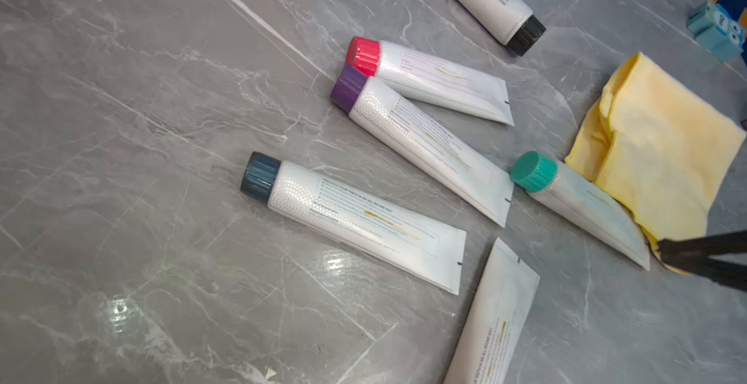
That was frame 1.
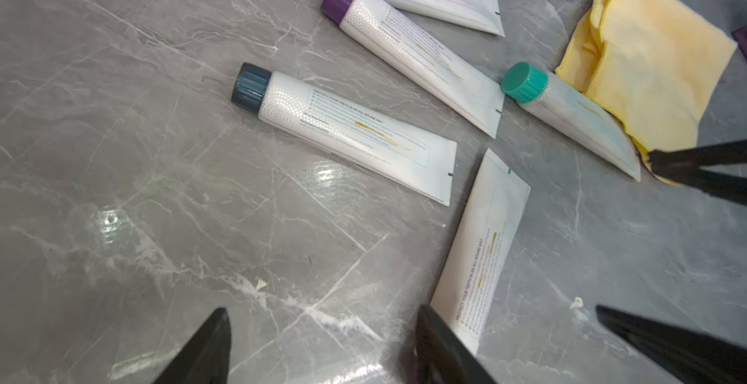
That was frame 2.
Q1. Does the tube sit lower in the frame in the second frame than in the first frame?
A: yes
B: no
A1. B

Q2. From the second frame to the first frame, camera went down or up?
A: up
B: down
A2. A

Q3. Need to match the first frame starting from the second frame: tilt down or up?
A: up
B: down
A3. A

